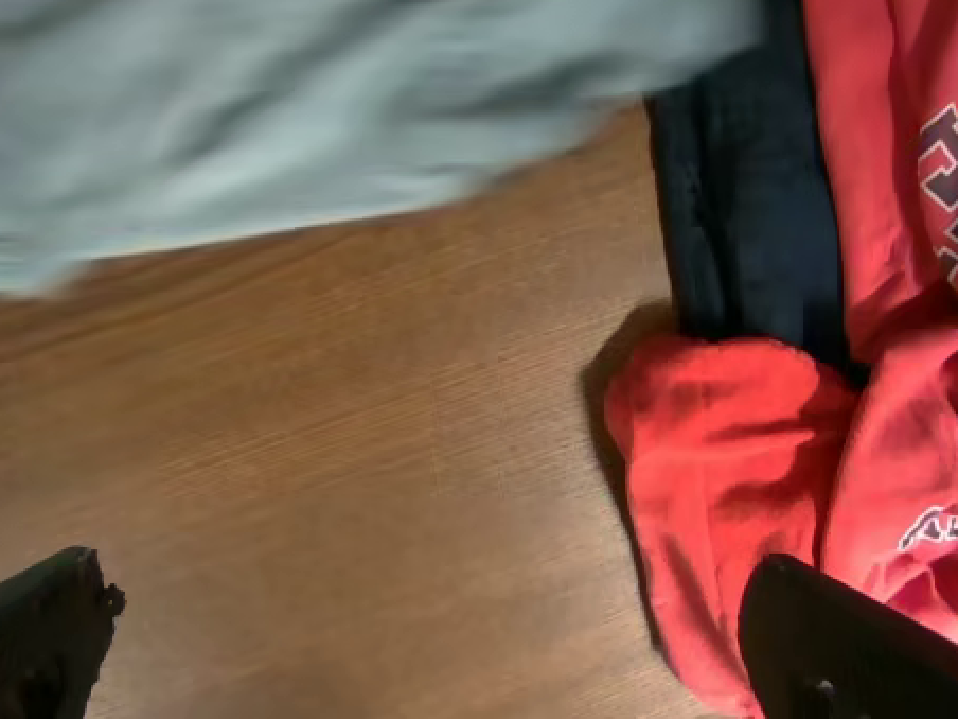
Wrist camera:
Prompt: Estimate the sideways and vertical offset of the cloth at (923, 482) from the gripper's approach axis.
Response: right: 20.4 cm; down: 10.0 cm

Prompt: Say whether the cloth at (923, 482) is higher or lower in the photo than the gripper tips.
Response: higher

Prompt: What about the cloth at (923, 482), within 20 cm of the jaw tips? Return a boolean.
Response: false

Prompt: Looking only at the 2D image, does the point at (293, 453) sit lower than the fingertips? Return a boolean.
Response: false

